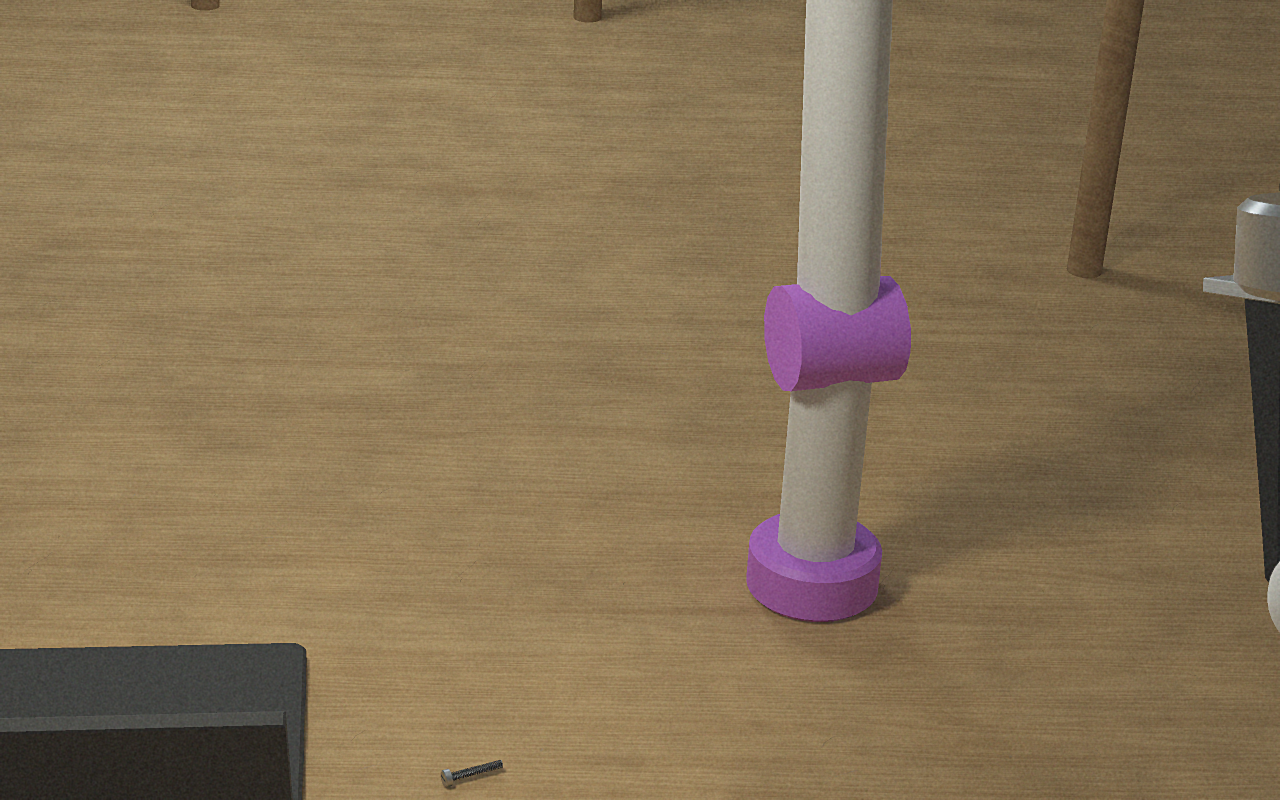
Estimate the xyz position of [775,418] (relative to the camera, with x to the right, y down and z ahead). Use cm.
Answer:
(9.5, 1.3, 165.3)

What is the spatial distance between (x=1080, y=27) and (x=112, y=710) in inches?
56.61

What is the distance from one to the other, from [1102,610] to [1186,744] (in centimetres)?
13.7

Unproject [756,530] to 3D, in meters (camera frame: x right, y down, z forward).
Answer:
(0.072, 0.081, 1.457)

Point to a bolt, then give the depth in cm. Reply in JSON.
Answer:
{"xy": [468, 772], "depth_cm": 127.8}

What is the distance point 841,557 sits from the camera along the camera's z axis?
1.431 meters

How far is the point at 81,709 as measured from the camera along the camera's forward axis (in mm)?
1301

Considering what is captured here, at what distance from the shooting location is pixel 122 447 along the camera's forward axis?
1.576m

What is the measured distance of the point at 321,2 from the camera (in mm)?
2362

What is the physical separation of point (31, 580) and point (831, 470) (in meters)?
0.490

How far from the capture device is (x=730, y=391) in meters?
1.685

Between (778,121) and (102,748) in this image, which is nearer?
(102,748)

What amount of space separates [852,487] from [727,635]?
4.59 inches

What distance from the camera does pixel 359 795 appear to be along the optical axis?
4.153 feet

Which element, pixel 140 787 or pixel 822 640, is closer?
pixel 140 787

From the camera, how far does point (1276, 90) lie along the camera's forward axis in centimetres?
227.0

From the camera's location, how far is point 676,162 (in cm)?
204.6
